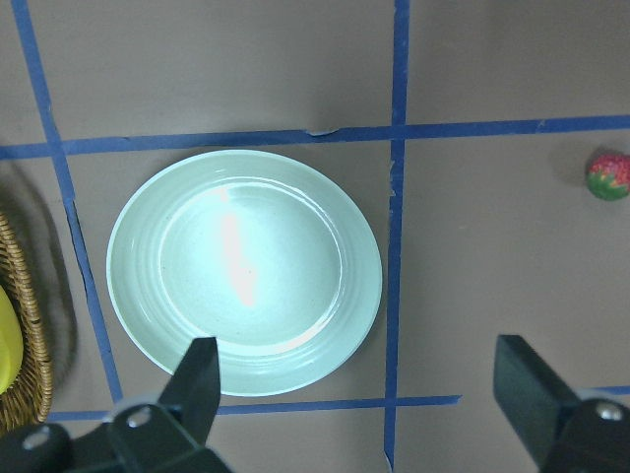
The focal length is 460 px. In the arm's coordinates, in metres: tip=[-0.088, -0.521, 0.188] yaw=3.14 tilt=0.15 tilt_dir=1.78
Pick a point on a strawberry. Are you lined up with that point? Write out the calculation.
Strawberry: at (608, 171)
Going straight down, the gripper lands at: (335, 205)
Offset right in the image ≈ 0.184 m
Offset up in the image ≈ 0.019 m
Image right, in the arm's axes = (cos(yaw), sin(yaw)) = (cos(3.14), sin(3.14)) = (-1.000, 0.002)
Image up, in the arm's axes = (-sin(yaw), cos(yaw)) = (-0.002, -1.000)
Move = offset right · image right + offset up · image up = 0.184 · (-1.000, 0.002) + 0.019 · (-0.002, -1.000) = (-0.184, -0.019) m
New position = tip + move = (-0.088, -0.521) + (-0.184, -0.019) = (-0.272, -0.540) m
Length of the move = √((-0.184)² + (-0.019)²) = 0.185 m
Lined up (within 0.02 m)? 0.185 ≥ 0.02, so no
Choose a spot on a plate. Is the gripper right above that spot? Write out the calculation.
Plate: at (239, 246)
Going straight down, the gripper lands at: (335, 205)
Offset right in the image ≈ -0.072 m
Offset up in the image ≈ -0.034 m
Image right, in the arm's axes = (cos(yaw), sin(yaw)) = (cos(3.14), sin(3.14)) = (-1.000, 0.002)
Image up, in the arm's axes = (-sin(yaw), cos(yaw)) = (-0.002, -1.000)
Move = offset right · image right + offset up · image up = -0.072 · (-1.000, 0.002) + (-0.034) · (-0.002, -1.000) = (0.072, 0.034) m
New position = tip + move = (-0.088, -0.521) + (0.072, 0.034) = (-0.016, -0.487) m
Length of the move = √(0.072² + 0.034²) = 0.080 m
Lined up (within 0.02 m)? 0.080 ≥ 0.02, so no
